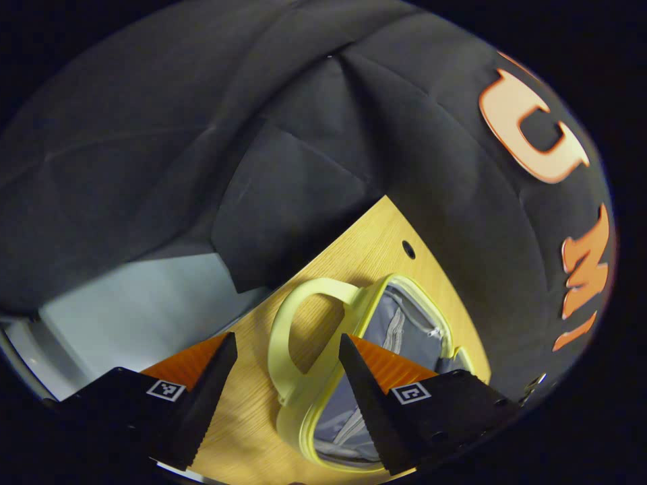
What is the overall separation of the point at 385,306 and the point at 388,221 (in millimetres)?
317

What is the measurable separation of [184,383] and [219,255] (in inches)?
38.20

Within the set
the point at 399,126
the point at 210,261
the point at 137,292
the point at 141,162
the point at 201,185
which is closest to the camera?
the point at 141,162

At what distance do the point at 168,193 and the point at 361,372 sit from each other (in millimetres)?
609

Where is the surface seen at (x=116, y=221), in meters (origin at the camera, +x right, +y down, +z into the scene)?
(-0.554, -0.068, 0.372)

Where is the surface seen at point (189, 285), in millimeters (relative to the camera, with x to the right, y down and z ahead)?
(-579, 218, 781)

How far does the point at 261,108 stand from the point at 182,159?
23.5cm

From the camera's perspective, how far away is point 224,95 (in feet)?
0.968

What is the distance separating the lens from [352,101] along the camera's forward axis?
44.0 centimetres

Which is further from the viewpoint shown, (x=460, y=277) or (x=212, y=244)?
(x=212, y=244)

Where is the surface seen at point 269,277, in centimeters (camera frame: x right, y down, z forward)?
(-23.7, 17.7, 92.1)

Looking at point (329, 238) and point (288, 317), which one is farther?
point (329, 238)

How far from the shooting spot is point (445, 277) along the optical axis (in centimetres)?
62.2

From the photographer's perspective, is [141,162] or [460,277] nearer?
[141,162]

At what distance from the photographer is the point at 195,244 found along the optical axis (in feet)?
2.624

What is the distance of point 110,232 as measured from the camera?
15.02 inches

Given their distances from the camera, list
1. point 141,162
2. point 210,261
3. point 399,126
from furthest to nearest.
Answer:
1. point 210,261
2. point 399,126
3. point 141,162

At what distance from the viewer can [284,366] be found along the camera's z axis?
15.7 cm

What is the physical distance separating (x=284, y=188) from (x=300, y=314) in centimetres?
50.6

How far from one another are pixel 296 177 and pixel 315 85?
1.039 feet

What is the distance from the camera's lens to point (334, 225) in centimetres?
72.2

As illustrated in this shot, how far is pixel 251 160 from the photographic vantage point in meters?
0.560

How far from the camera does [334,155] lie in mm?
565
